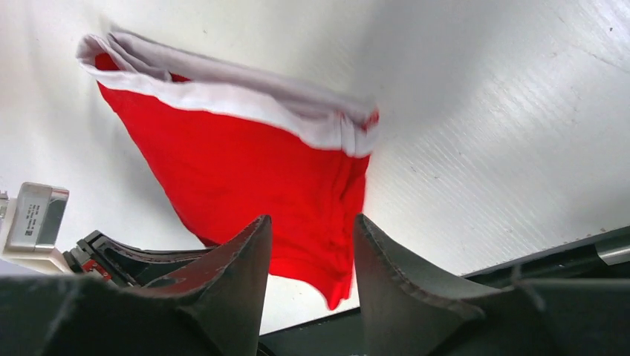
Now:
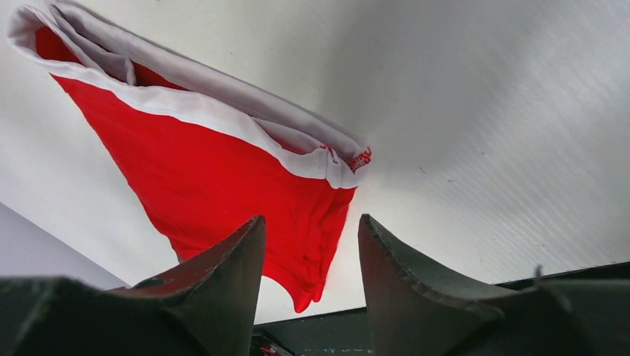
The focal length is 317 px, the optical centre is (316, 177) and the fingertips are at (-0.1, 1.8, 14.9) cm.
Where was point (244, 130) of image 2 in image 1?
[267, 111]
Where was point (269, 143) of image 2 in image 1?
[289, 120]
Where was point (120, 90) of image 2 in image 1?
[162, 89]
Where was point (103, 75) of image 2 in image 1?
[150, 77]
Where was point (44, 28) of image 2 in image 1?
[101, 54]
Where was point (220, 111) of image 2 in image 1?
[246, 97]
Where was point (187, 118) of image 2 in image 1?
[218, 109]
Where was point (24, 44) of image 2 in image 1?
[88, 63]
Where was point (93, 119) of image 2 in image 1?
[136, 132]
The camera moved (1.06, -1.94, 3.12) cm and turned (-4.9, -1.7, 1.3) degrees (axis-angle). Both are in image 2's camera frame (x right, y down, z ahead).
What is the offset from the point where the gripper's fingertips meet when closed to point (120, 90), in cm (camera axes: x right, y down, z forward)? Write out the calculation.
Match in image 1: (162, 89)
Lens distortion: small
With the camera's turn undone = (162, 89) rotated by (4.9, 1.7, -1.3) degrees = (167, 64)
Shift in x = 167 - 120 = 47 px
Pixels from centre = 167 - 316 = -149 px
Depth = (focal length · move right - pixels from centre · move ahead) / shift = (317 · 1.06 - (-149) · 3.12) / 47 = (336.02 - (-464.88)) / 47 = 800.9 / 47 = 17.0 cm
Right of the camera ≈ -10.7 cm
Down from the camera ≈ -4.7 cm
From the fingertips = (right, down, depth) - fingertips = (-10.7, -4.7, 17.0) - (-0.1, 1.8, 14.9) = (-10.6, -6.5, 2.1) cm
Between the fingers? no
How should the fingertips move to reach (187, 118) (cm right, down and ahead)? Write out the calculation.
Match in image 1: (218, 109)
Lens distortion: small
With the camera's turn undone = (218, 109) rotated by (4.9, 1.7, -1.3) degrees = (224, 83)
Shift in x = 224 - 187 = 37 px
Pixels from centre = 224 - 316 = -92 px
Depth = (focal length · move right - pixels from centre · move ahead) / shift = (317 · 1.06 - (-92) · 3.12) / 37 = (336.02 - (-287.04)) / 37 = 623.06 / 37 = 16.8 cm
Right of the camera = (x - centre x) · depth / focal length = (187 - 316) · 16.8 / 317 = -6.8 cm
Down from the camera = (y - centre y) · depth / focal length = (118 - 177) · 16.8 / 317 = -3.1 cm
From the fingertips = (right, down, depth) - fingertips = (-6.8, -3.1, 16.8) - (-0.1, 1.8, 14.9) = (-6.7, -4.9, 1.9) cm
Between the fingers? no
